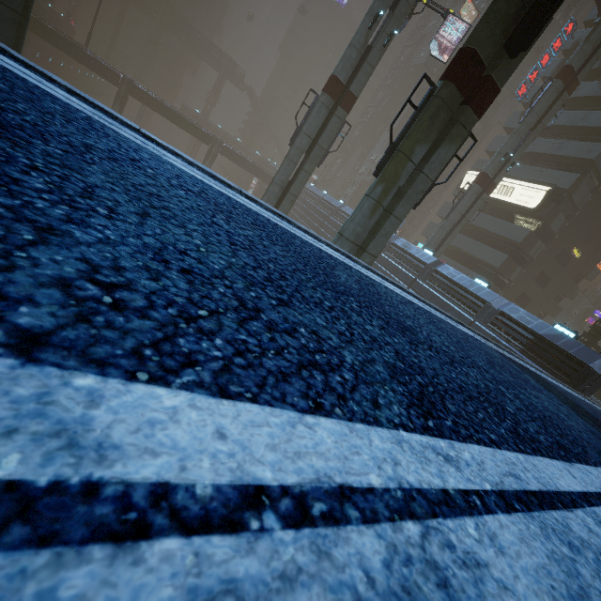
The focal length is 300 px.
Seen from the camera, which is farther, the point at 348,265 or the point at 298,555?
the point at 348,265

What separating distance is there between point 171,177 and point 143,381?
2.08m

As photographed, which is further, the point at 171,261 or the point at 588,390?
the point at 588,390

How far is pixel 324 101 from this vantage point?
18828 mm

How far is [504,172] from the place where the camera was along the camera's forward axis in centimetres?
2608

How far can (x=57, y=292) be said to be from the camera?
2.04 feet

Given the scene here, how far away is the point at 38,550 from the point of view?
31cm

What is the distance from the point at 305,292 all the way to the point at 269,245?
65 cm

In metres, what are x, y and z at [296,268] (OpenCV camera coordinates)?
(-0.03, -0.22, 2.05)

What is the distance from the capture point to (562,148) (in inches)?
1176

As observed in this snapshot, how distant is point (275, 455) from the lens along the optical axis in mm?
588

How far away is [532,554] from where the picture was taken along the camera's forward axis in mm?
807

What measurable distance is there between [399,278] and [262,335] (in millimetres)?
26096

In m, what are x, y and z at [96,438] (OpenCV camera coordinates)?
(-0.29, 0.20, 0.43)

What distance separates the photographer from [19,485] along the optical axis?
34 centimetres

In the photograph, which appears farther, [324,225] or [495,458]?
[324,225]

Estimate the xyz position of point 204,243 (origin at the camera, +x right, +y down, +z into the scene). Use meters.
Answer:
(-0.45, -0.26, 1.40)

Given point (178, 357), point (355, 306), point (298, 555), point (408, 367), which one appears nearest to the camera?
point (298, 555)

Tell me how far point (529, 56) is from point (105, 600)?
72.9 metres

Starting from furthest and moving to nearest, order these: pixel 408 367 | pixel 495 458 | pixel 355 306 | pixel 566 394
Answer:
1. pixel 566 394
2. pixel 355 306
3. pixel 408 367
4. pixel 495 458

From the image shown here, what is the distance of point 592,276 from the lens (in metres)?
37.5

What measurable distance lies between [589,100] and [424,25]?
43.7 metres

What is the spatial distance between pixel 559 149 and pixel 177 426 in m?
42.4
